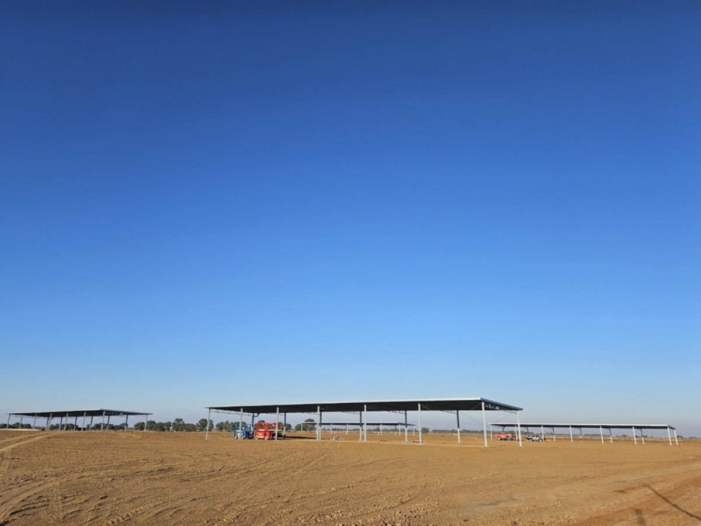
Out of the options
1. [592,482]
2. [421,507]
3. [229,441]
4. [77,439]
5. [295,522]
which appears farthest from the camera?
[229,441]

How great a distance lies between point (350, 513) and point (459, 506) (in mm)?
3375

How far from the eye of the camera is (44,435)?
44.4 meters

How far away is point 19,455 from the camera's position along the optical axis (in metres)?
22.1

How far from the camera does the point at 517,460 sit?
93.6ft

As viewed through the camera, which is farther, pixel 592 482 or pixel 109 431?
pixel 109 431

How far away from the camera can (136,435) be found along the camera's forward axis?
5469cm

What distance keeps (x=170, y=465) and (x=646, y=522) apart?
16.9 metres

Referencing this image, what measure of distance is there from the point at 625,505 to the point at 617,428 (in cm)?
6789

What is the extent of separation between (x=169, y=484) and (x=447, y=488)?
348 inches

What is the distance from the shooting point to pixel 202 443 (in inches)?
1634

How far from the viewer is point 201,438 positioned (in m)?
57.3

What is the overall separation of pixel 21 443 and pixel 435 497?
30.3 m

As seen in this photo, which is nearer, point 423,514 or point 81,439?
point 423,514

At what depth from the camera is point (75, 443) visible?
1262 inches

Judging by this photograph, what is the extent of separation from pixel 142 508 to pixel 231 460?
13277 millimetres

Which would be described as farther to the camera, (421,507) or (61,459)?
(61,459)

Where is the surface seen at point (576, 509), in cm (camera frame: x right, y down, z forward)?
(601, 655, 1284)

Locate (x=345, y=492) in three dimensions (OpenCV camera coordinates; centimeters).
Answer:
(-15, 679, 1431)

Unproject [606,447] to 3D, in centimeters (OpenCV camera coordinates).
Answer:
(2797, 2017, 5294)

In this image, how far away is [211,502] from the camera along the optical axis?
1196cm

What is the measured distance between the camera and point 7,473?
15.5 m

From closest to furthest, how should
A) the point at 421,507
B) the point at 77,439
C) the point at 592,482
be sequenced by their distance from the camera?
the point at 421,507, the point at 592,482, the point at 77,439
